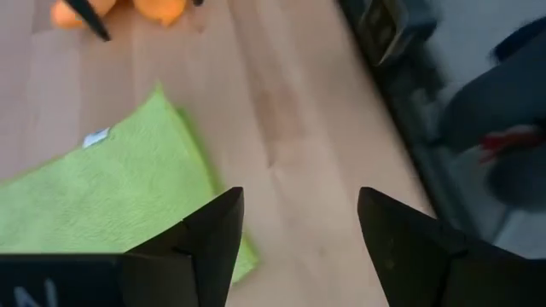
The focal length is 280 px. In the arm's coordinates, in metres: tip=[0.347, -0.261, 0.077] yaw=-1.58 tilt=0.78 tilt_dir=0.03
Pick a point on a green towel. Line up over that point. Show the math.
Green towel: at (91, 204)
Going straight down, the gripper lands at: (296, 236)
Error right in the picture ≈ -0.150 m
Error up in the picture ≈ 0.025 m
Picture right, in the arm's axes = (cos(yaw), sin(yaw)) = (cos(-1.58), sin(-1.58)) = (-0.009, -1.000)
Picture up, in the arm's axes = (-sin(yaw), cos(yaw)) = (1.000, -0.009)
Move = error right · picture right + error up · picture up = -0.150 · (-0.009, -1.000) + 0.025 · (1.000, -0.009) = (0.026, 0.150) m
Target = tip + move = (0.347, -0.261) + (0.026, 0.150) = (0.373, -0.111) m
Distance to move = √(0.026² + 0.150²) = 0.152 m
Already lined up (within 0.02 m)? 0.152 ≥ 0.02, so no
